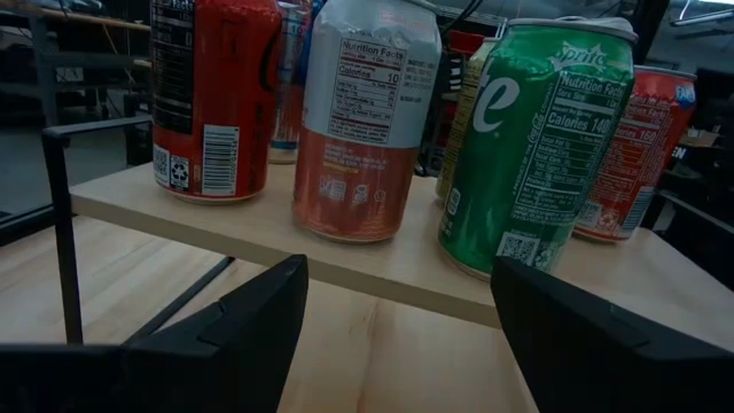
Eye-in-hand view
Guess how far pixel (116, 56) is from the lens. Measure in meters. The camera is 3.193 m from pixel (116, 56).
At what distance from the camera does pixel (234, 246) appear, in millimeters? Maybe 198 mm.
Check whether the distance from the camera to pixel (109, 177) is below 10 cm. No
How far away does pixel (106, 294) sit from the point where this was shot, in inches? 13.7 in, roughly.
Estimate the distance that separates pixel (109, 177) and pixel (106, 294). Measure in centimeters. Roughly 17.4 cm in a straight line.
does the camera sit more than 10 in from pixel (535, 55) No
